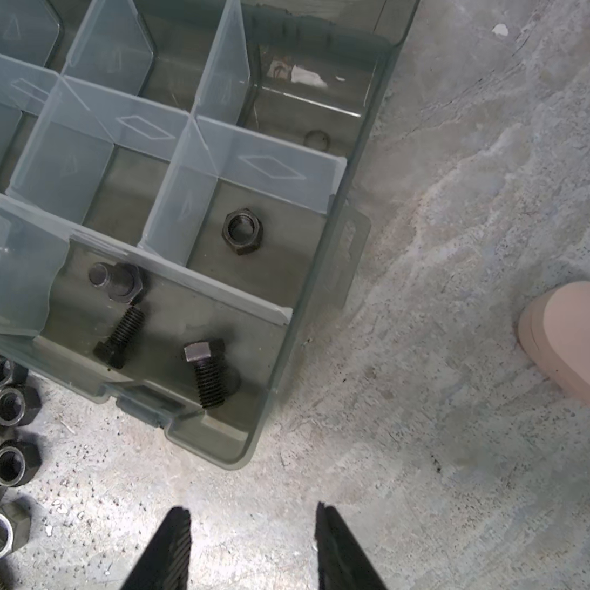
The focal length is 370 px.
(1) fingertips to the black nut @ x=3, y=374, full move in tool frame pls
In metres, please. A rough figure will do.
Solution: Left 0.15 metres / down 0.04 metres / forward 0.12 metres
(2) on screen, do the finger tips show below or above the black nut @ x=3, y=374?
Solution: Below
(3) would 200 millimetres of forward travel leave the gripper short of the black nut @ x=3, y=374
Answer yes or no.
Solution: No
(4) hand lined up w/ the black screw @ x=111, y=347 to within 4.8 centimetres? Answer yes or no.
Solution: No
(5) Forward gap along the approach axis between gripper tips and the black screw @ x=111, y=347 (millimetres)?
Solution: 112 millimetres
